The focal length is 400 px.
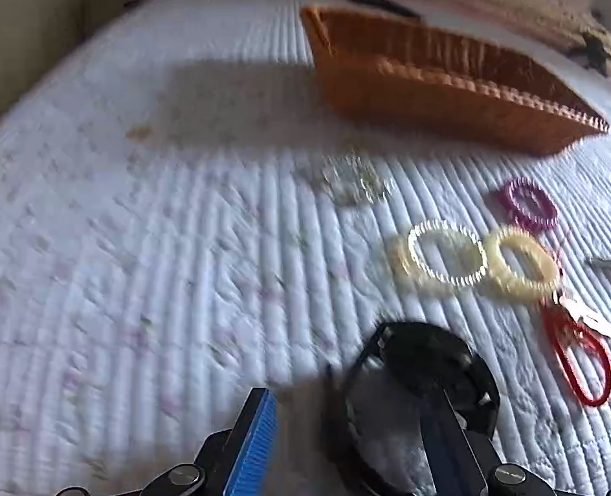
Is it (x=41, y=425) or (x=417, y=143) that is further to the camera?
(x=417, y=143)

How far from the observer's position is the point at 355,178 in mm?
254

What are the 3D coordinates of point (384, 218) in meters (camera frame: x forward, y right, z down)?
(0.229, 0.046, -0.017)

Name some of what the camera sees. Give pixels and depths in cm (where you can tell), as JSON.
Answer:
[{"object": "quilted bed", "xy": [100, 304], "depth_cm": 16.5}, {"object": "red cord", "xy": [587, 368]}, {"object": "black watch", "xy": [412, 407]}]

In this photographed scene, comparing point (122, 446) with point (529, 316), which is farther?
point (529, 316)

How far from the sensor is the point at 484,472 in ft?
0.232

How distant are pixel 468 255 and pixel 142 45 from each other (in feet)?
1.406

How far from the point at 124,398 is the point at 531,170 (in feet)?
1.139

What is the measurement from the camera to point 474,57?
0.403 metres

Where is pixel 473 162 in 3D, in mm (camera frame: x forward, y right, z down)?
(296, 132, -71)

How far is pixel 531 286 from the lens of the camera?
0.195m

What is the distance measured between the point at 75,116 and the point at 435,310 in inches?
12.11

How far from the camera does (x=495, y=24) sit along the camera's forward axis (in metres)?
1.075

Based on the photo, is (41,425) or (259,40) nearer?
(41,425)

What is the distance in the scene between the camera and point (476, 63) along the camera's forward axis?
0.406 metres

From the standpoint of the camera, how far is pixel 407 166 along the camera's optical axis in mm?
276

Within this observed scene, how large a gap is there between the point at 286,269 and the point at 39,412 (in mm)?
132

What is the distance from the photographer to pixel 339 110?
302 mm
